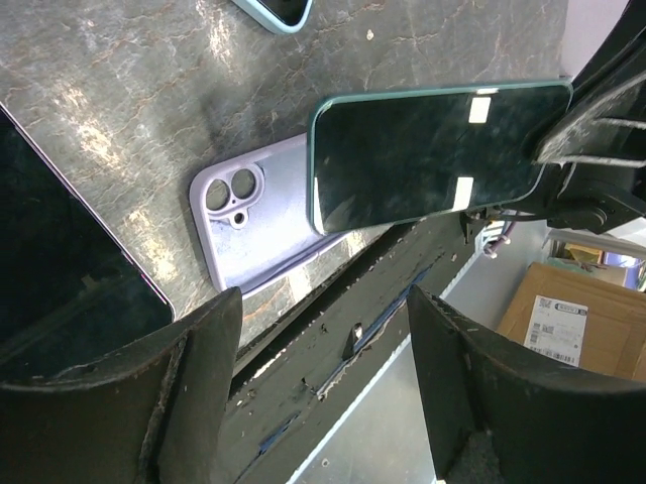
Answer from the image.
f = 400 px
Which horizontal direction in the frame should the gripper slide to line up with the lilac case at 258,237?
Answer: left
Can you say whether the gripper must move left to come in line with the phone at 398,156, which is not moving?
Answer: nope
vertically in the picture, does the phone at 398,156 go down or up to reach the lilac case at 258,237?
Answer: down
